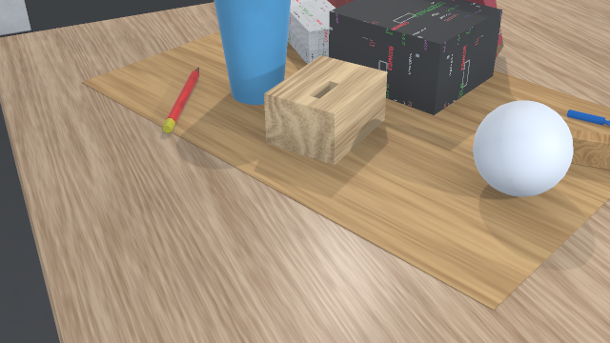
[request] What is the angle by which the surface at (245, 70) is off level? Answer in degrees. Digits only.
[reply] 84
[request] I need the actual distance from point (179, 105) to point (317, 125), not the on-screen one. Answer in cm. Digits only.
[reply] 15
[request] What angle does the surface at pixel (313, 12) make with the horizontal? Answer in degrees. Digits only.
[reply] 0
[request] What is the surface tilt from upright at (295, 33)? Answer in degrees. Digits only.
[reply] 0
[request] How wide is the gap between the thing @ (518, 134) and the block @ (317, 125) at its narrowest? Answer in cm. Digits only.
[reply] 10
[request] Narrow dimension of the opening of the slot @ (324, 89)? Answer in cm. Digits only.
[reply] 1
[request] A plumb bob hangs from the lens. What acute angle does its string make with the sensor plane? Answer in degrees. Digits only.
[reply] 33
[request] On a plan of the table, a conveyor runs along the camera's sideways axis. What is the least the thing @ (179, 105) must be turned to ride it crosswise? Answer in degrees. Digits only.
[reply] 6
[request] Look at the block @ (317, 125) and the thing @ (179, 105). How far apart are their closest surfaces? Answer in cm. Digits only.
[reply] 8
